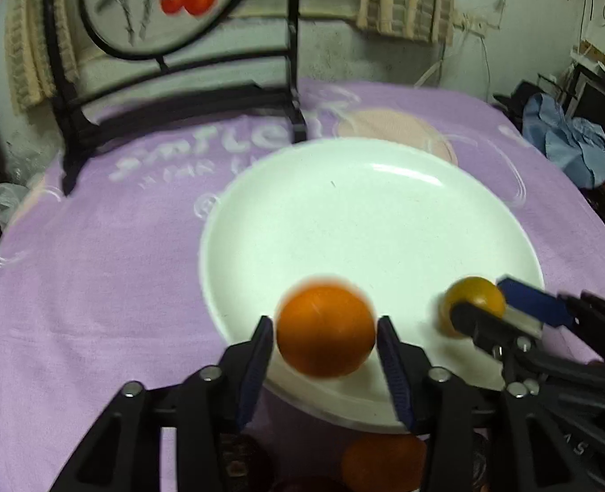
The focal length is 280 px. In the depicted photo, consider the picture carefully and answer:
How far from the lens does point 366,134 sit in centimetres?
31.4

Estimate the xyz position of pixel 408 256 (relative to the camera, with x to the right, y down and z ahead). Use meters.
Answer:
(0.081, 0.008, 0.200)

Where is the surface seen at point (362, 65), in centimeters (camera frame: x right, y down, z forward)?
(20.7, -66.2, 82.9)

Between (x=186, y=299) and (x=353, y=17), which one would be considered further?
(x=353, y=17)

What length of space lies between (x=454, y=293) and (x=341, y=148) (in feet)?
0.567

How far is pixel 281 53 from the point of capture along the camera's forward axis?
0.277 m

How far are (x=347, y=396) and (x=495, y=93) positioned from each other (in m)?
1.393

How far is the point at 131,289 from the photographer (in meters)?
0.183

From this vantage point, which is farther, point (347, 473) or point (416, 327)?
point (416, 327)

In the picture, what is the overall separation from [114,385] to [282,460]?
0.120 metres

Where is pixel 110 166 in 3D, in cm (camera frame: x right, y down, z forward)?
(-26.5, -10.8, 29.7)

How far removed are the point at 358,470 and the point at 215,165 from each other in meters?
0.284

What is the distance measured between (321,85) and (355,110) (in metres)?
0.121

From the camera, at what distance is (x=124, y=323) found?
0.542 feet

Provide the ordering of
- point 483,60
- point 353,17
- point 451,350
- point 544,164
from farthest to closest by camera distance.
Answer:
point 483,60, point 353,17, point 544,164, point 451,350

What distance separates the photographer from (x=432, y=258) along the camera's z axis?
19.9cm

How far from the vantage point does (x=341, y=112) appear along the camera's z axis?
0.353 metres

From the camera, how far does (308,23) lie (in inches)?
27.32

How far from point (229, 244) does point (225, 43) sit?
0.877m

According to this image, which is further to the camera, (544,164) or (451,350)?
(544,164)

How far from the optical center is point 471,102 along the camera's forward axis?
1.378 ft

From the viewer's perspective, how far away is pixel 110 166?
298 millimetres

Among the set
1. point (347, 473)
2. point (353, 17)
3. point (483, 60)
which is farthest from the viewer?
point (483, 60)
